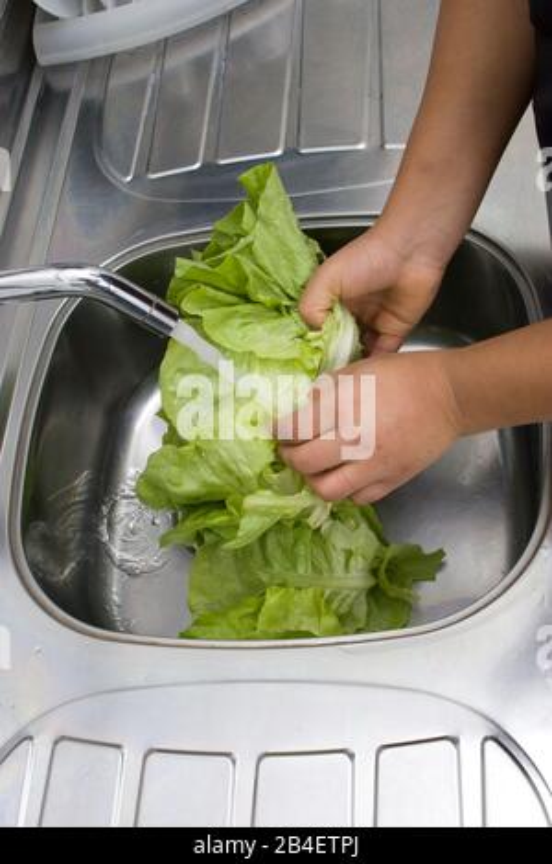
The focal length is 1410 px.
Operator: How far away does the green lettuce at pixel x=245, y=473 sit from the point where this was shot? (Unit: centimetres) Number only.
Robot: 91.7
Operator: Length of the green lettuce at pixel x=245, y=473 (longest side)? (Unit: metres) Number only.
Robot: 0.310
